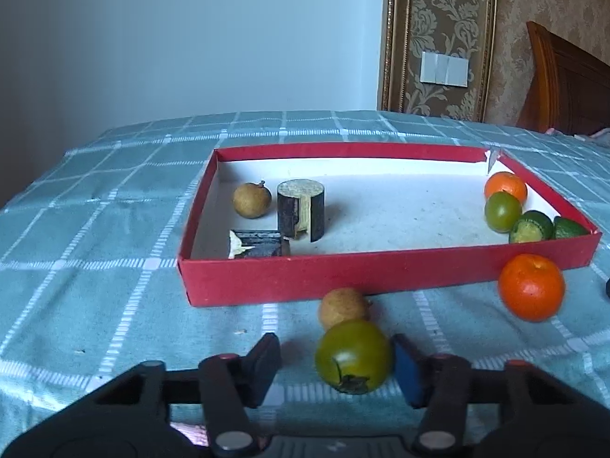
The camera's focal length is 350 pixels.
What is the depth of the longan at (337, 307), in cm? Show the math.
Real size ~ 2.5 cm
Opposite edges: (318, 313), (366, 300)
Size in the image = sqrt((366 - 318)**2 + (313 - 300)**2) = 50 px
Distance = focal length * real size / size in the image = 350 * 2.5 / 50 = 17.5 cm
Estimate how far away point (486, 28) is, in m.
0.827
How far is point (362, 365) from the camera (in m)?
0.138
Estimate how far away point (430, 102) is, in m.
0.902
